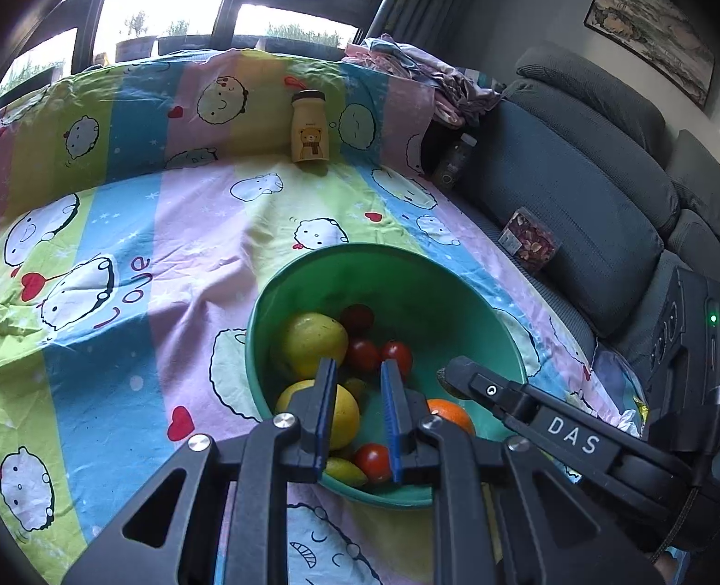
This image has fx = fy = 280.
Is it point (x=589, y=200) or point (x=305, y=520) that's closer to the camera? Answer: Point (x=305, y=520).
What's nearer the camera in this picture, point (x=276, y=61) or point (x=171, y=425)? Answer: Point (x=171, y=425).
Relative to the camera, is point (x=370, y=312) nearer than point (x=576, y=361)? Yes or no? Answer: Yes.
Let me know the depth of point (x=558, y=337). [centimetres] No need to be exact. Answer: 40cm.
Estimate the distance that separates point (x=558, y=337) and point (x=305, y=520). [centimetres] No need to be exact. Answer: 47cm.
